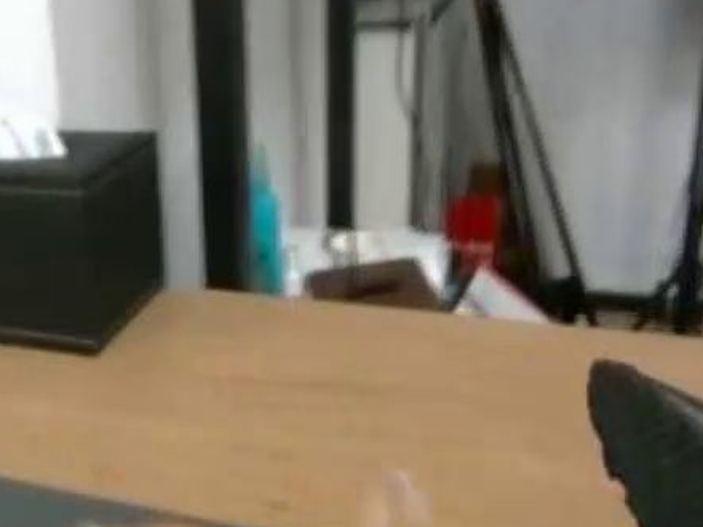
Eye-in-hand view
I want to know how far the surface at <173, 425> is from the camera.
18.1 inches.
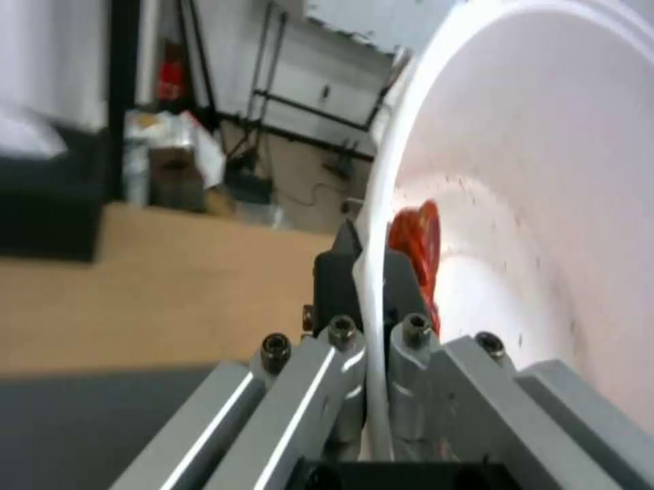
I want to know how far the surface at <612, 319> is from the camera.
8.1 inches.
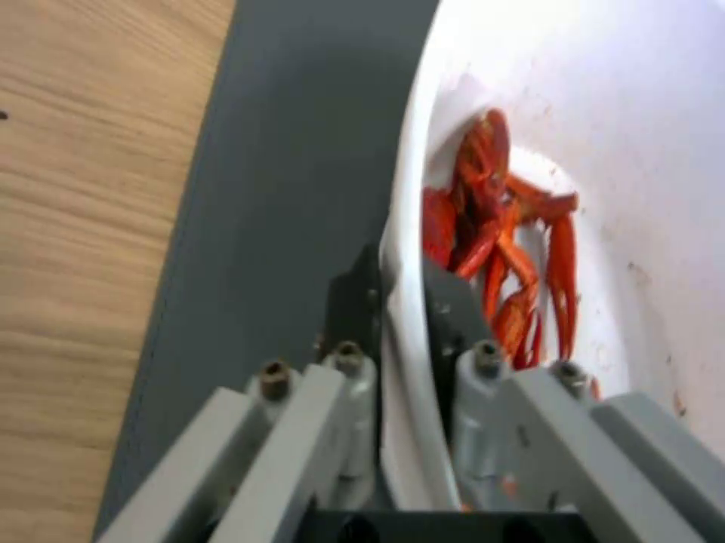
I want to know how far the surface at <24, 48> is from the camera.
5.7 inches.
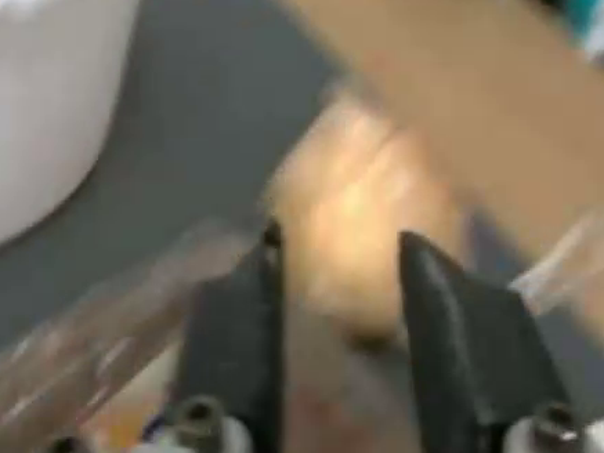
I want to know how far the surface at <147, 184> is from the camera.
12.1 inches.
